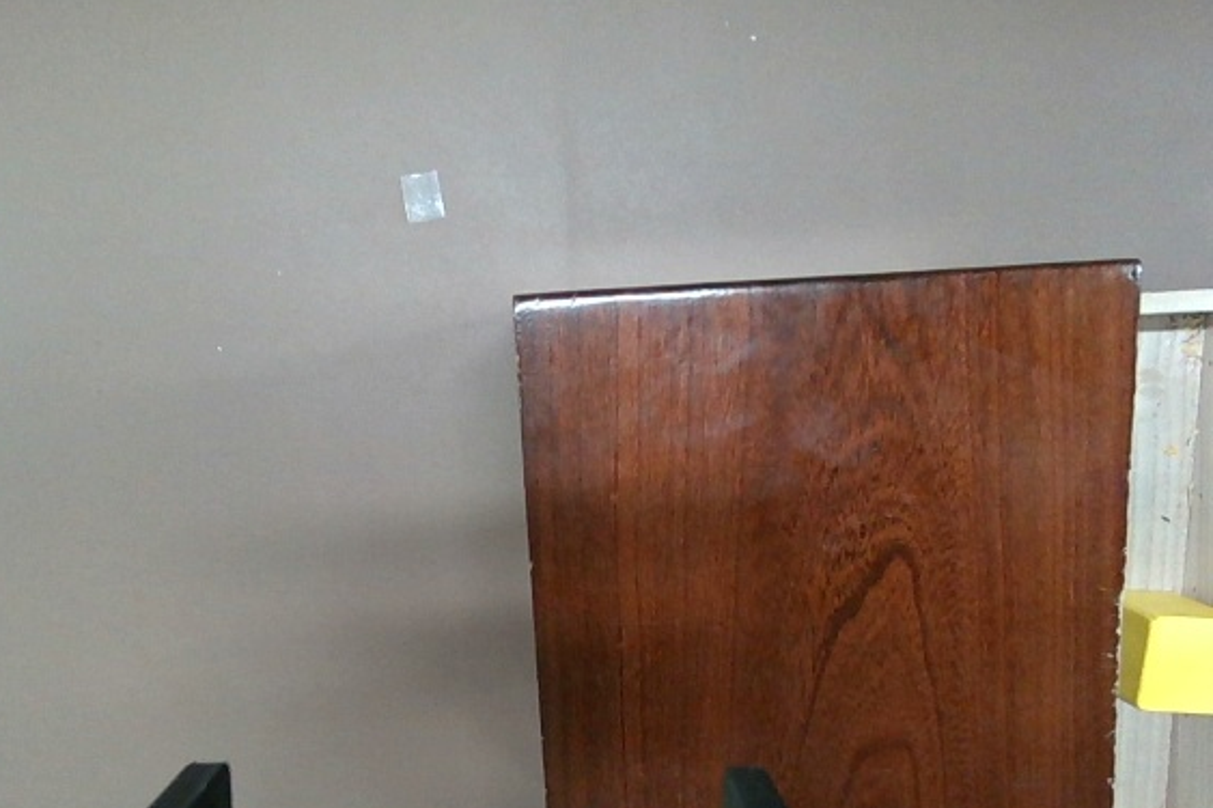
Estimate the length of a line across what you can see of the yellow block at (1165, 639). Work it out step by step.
Physical size ≈ 6.0 cm
Endpoints: (1165, 593), (1165, 709)
Size in pixels = 709 - 593 = 116 px
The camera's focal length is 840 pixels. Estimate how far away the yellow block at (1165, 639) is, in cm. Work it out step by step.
Depth = focal length · physical size / size in pixels = 840 · 6.0 / 116 = 43.4 cm
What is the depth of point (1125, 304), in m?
0.339
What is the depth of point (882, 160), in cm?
53.0
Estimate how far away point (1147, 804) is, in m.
0.512
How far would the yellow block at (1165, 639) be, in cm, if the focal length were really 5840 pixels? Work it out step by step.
Depth = focal length · physical size / size in pixels = 5840 · 6.0 / 116 = 302.1 cm
